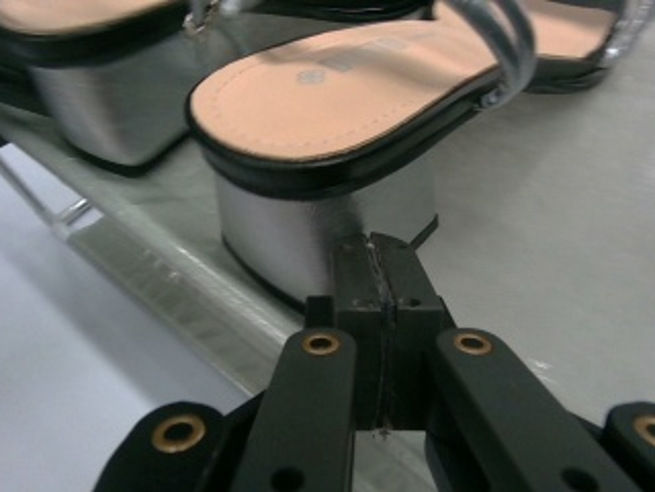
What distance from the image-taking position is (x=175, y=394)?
30.6 centimetres

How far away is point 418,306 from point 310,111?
6.6 centimetres

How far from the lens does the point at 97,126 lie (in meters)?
0.18

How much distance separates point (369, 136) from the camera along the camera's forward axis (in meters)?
0.11

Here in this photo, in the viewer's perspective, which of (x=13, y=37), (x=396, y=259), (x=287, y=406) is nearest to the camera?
(x=287, y=406)

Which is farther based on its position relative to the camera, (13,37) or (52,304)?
(52,304)

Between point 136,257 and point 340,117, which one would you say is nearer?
point 340,117

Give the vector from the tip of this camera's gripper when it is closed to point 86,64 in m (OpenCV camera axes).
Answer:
(-0.099, -0.074, 0.053)

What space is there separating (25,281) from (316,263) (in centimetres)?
34.4

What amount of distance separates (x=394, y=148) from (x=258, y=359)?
0.23m

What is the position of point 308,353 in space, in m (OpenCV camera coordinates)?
(-0.003, 0.016, 0.067)

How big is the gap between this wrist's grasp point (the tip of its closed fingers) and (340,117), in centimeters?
4.1

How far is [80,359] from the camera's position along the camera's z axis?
1.071ft

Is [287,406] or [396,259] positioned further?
[396,259]

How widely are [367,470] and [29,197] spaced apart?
33.8cm

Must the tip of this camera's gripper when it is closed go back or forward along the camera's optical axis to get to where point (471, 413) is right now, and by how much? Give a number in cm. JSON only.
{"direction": "back", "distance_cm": 5.5}

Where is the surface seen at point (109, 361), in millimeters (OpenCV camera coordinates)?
(-158, 84, 323)

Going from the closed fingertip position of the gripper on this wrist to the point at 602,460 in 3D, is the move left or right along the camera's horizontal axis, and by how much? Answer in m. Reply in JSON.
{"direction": "right", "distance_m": 0.020}

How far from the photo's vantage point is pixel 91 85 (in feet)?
0.56

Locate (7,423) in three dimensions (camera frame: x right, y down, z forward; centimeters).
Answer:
(-21.9, 12.1, 30.4)

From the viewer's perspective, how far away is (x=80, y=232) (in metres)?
0.39

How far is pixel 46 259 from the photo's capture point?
38.4cm

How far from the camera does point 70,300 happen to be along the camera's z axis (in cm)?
35.7

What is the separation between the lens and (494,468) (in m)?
0.05

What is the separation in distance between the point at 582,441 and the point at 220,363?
0.934ft

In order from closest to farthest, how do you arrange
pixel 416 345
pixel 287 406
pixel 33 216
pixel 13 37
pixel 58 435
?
pixel 287 406 → pixel 416 345 → pixel 13 37 → pixel 58 435 → pixel 33 216

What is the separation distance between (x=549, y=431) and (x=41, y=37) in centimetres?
18.9
